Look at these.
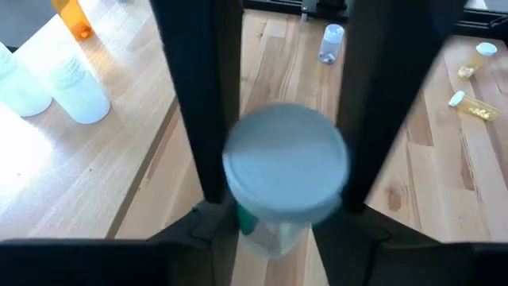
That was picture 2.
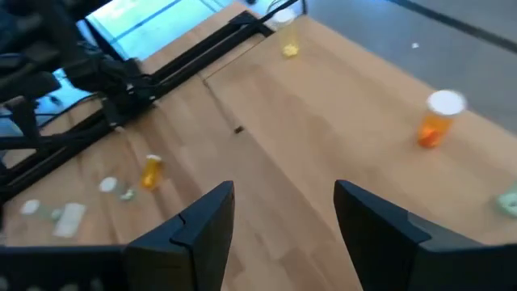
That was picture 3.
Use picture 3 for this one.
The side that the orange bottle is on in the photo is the right.
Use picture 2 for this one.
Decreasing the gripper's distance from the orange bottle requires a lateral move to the left.
